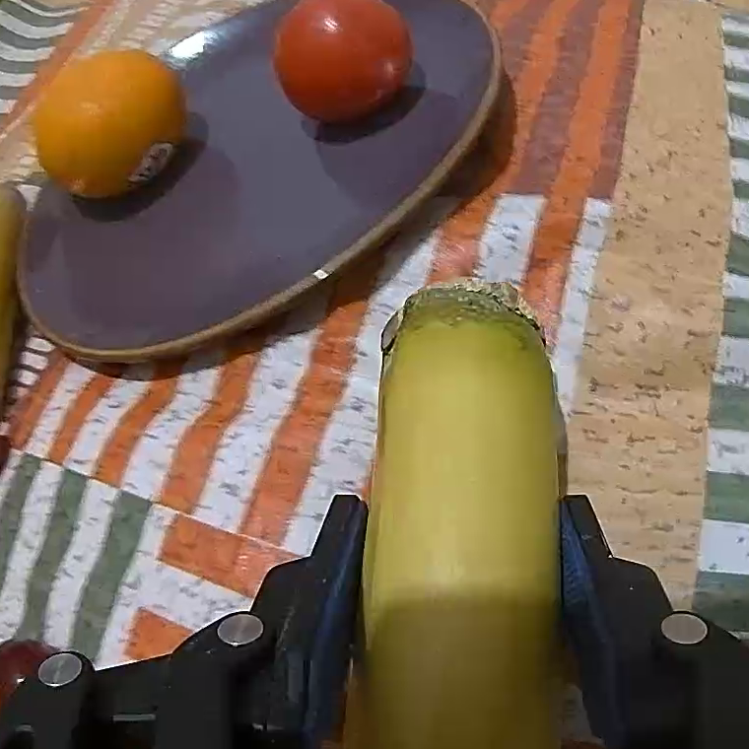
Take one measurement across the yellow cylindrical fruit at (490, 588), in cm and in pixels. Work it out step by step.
Real span: about 3.3 cm
Opposite edges: (362, 576), (560, 595)
Span in the image = sqrt((560 - 362)^2 + (595 - 576)^2) = 199 px
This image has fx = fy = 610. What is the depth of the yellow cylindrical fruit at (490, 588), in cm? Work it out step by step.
Depth = focal length * real span / span in the image = 610 * 3.3 / 199 = 10.1 cm
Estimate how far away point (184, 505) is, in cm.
12.9
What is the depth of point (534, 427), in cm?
10.7
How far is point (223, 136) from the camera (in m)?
0.21
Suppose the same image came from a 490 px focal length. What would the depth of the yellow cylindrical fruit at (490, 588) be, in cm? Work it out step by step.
Depth = focal length * real span / span in the image = 490 * 3.3 / 199 = 8.1 cm
